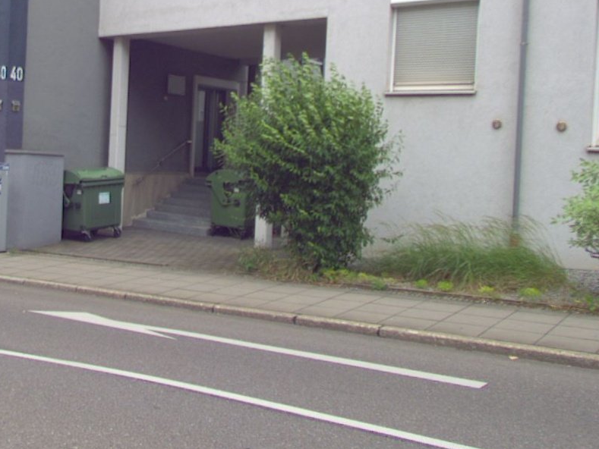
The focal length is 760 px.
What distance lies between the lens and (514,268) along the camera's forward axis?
10.8 m

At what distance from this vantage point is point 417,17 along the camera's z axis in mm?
13064

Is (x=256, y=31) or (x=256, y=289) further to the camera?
(x=256, y=31)

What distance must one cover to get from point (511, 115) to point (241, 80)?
10638 millimetres

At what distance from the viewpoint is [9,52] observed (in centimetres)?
1388

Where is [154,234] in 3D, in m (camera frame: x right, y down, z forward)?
(-3.14, 0.25, 16.42)

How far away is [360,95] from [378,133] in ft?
7.50

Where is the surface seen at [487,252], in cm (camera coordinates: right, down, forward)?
(241, 34, 1102)

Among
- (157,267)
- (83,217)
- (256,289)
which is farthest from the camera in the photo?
(83,217)

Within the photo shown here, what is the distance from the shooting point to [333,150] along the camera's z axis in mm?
10756

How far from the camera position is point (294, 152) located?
1060cm

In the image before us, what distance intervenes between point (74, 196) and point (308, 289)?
6.32 metres

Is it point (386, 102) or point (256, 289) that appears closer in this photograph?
point (256, 289)

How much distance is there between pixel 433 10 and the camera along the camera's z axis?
42.4ft

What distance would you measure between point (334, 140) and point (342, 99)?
66cm

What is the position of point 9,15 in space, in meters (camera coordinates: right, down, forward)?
(-5.58, -3.96, 13.78)

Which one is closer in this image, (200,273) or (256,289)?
(256,289)

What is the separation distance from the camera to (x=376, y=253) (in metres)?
13.4

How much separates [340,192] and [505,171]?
2952 mm

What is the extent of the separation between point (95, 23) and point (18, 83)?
270 centimetres

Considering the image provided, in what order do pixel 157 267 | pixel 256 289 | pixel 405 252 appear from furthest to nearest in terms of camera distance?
pixel 157 267
pixel 405 252
pixel 256 289

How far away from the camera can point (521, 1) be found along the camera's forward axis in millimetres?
12184

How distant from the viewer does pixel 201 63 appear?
1979 centimetres
